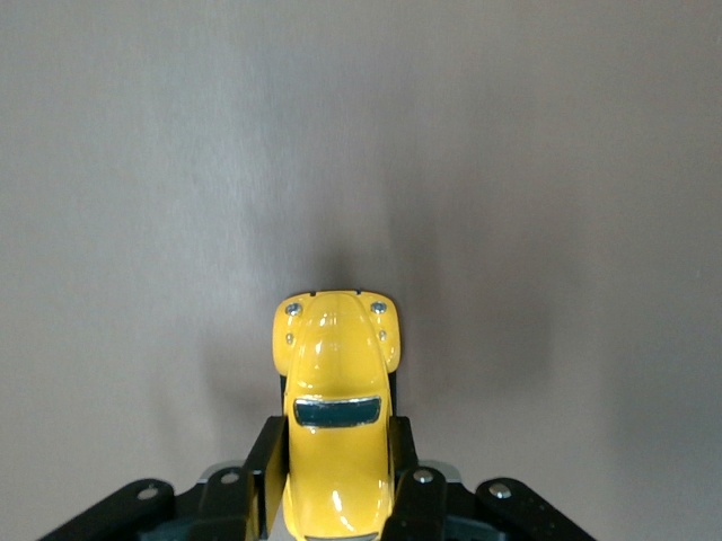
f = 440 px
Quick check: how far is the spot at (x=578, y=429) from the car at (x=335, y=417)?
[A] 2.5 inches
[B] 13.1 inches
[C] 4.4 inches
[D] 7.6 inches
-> [C] 4.4 inches
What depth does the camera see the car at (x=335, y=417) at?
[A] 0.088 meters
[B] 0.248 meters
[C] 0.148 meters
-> [C] 0.148 meters
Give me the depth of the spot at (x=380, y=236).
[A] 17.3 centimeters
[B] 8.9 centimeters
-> [A] 17.3 centimeters
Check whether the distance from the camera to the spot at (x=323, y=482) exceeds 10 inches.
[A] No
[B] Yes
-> [A] No
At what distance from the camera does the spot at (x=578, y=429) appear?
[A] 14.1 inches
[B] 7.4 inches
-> [B] 7.4 inches
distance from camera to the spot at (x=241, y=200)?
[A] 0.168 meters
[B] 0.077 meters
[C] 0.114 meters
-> [A] 0.168 meters
